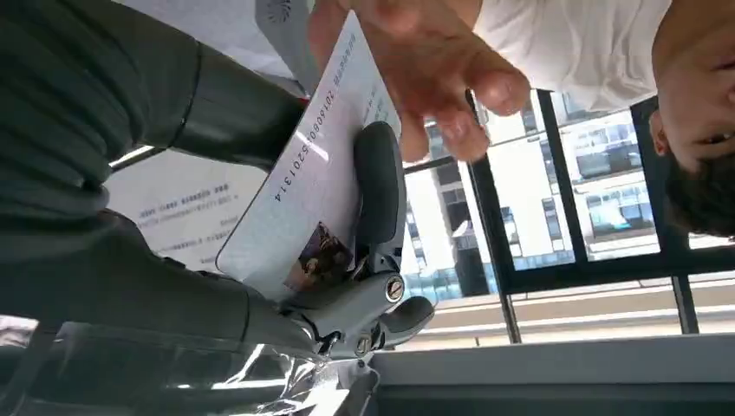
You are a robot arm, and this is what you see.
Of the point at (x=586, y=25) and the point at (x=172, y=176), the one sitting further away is the point at (x=172, y=176).
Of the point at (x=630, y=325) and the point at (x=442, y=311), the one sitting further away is the point at (x=442, y=311).
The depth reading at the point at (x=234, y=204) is 2.8 m.
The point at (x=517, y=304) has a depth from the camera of 3.1 m.
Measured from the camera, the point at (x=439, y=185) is 3.3 m away.
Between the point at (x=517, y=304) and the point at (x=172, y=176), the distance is 3.0 m.
